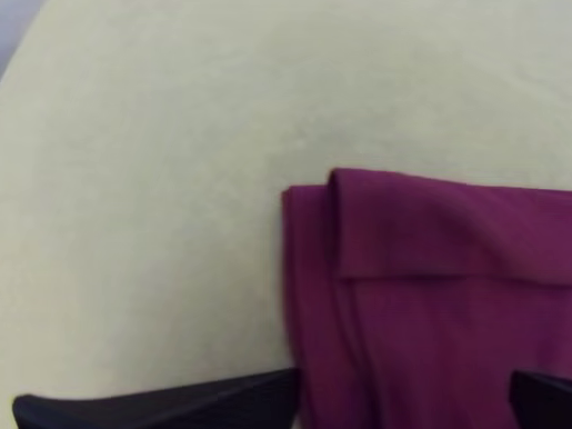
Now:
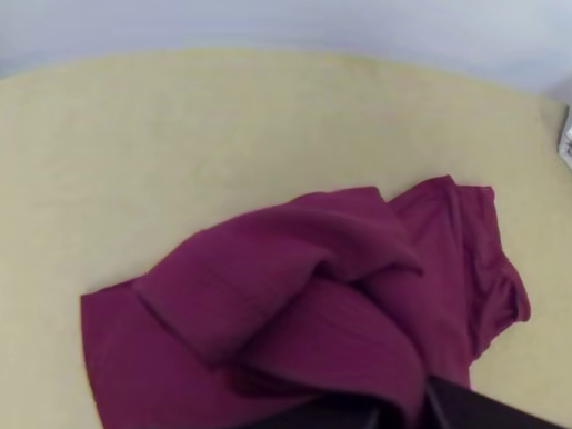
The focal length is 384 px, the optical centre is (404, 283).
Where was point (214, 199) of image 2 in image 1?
out of view
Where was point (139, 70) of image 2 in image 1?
out of view
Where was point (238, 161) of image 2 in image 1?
out of view
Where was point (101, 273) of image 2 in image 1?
out of view
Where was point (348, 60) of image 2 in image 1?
out of view
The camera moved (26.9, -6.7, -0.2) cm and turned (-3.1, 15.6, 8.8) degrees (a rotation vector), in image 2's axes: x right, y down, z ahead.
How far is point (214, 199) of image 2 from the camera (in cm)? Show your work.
In image 1: out of view, so can't triangulate
Depth by eye ≈ 25.9 cm
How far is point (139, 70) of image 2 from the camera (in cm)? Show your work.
In image 1: out of view, so can't triangulate
Depth by eye ≈ 23.2 cm
